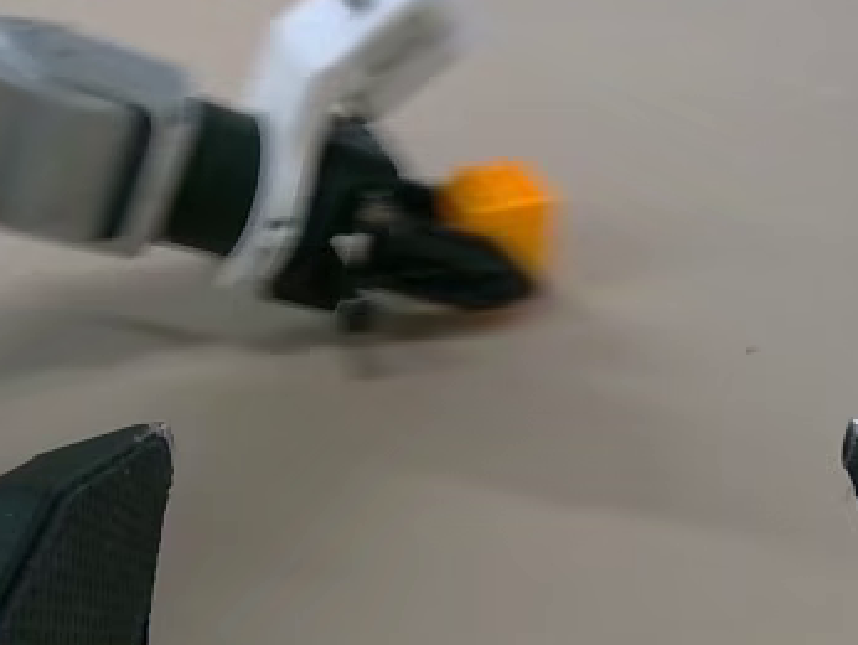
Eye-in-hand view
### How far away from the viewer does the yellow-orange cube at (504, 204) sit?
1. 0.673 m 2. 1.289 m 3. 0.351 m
3

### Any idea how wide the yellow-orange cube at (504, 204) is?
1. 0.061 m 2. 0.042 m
2

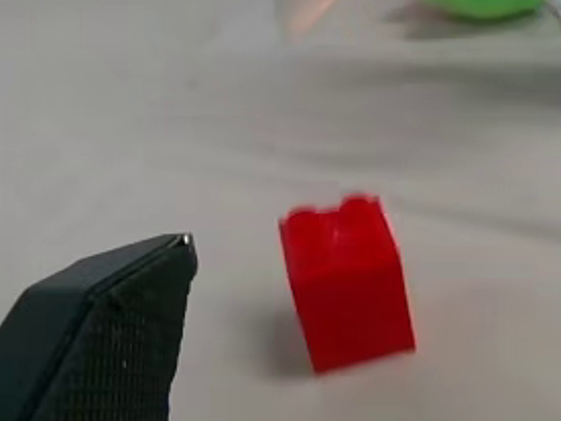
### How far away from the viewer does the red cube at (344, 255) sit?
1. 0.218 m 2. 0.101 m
1

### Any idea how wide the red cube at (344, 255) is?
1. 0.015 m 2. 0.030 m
2

